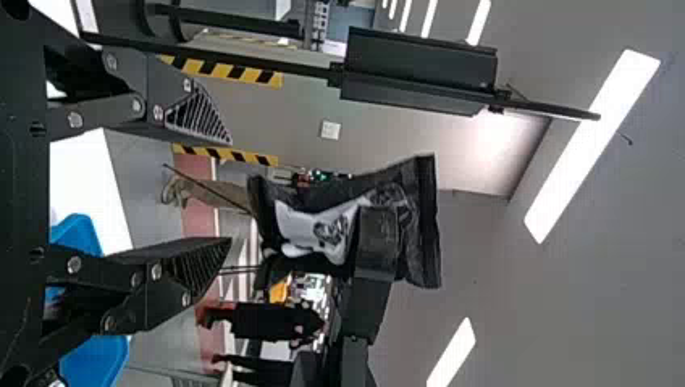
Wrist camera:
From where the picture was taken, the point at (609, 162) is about 1915 mm away.
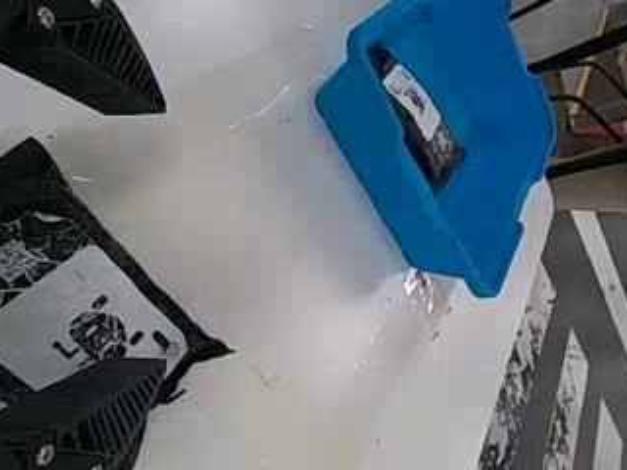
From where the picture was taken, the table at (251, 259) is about 281 mm away.
